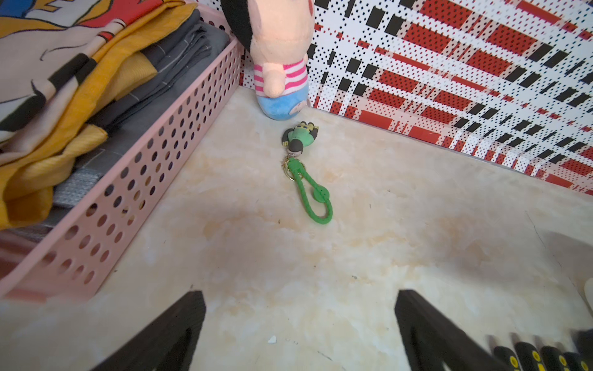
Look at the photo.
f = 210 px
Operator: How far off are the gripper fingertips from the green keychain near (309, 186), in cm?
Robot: 18.7 centimetres.
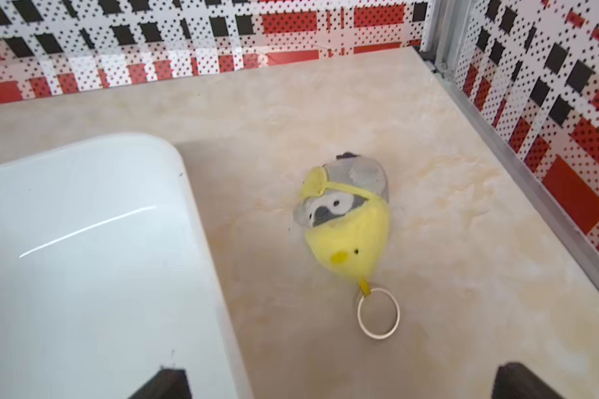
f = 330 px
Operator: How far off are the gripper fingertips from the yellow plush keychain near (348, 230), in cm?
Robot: 11.4 centimetres.
